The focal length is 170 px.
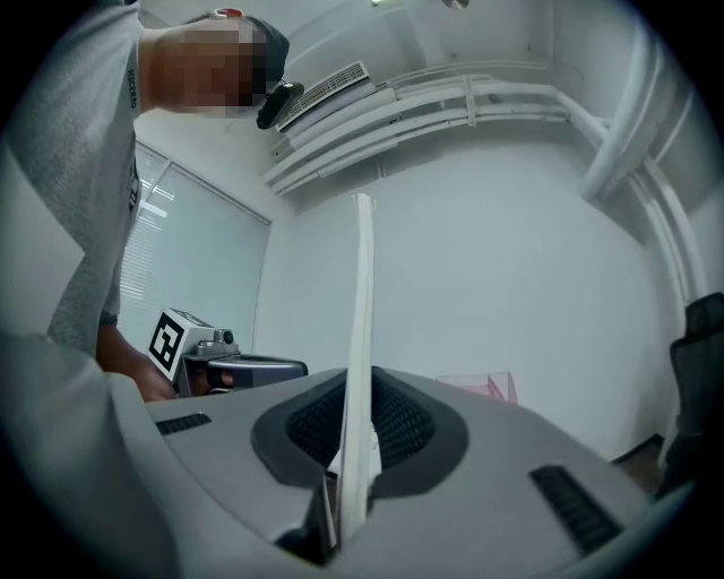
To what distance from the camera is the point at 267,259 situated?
1402mm

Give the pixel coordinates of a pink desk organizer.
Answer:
(484,388)

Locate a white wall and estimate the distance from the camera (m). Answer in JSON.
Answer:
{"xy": [497, 261], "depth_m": 0.785}

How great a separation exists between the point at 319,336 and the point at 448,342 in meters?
0.824

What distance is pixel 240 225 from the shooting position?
1225mm

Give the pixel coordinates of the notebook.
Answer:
(363,294)

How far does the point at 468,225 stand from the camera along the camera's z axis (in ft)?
2.911

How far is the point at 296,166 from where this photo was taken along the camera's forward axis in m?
1.357

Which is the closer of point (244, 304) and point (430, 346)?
point (430, 346)

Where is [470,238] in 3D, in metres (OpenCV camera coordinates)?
(0.624, -0.271, 0.874)

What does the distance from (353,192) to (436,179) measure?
704 millimetres

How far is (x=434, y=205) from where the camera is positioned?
3.297ft

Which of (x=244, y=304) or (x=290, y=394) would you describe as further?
(x=244, y=304)

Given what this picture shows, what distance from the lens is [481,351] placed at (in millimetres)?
735

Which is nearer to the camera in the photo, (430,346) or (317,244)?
(430,346)

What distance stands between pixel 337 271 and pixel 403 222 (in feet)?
1.885

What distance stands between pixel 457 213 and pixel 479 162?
18.59 inches

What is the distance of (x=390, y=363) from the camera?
0.925 meters

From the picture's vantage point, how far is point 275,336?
1311mm

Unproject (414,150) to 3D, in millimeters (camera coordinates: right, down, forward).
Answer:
(434, -1104, 1163)
